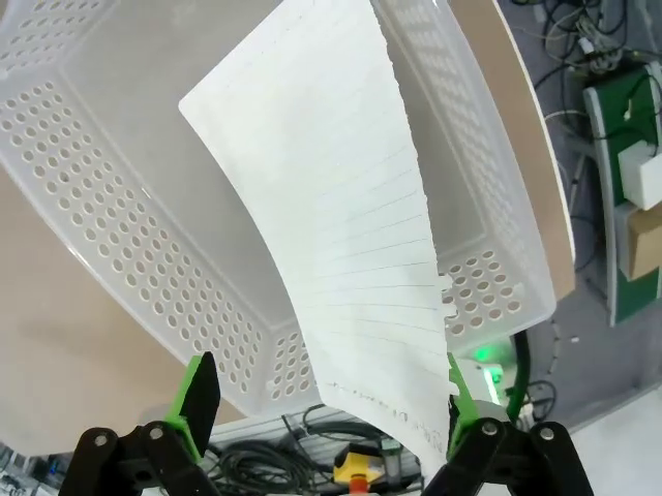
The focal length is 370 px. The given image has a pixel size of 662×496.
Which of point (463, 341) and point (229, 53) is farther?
point (463, 341)

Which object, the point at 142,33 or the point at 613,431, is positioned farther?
the point at 613,431

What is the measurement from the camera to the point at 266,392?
10.05 inches

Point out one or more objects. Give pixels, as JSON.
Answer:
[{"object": "paper", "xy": [331, 207]}]

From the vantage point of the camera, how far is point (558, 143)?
40.97 inches

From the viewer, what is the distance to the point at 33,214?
9.51 inches

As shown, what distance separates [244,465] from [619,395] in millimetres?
2513

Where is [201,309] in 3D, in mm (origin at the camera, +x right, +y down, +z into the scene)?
(-88, 36, 241)

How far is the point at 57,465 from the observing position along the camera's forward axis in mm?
1788

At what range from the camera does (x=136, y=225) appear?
214 mm

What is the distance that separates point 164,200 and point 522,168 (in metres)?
0.237

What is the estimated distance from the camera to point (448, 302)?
233 millimetres

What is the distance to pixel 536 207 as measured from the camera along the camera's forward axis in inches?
9.15

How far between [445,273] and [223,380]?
0.166 meters

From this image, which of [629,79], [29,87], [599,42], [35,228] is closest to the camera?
[29,87]

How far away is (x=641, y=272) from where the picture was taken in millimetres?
962

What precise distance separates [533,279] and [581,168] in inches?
47.58

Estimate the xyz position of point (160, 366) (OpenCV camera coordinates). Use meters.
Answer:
(-0.171, 0.110, 0.339)
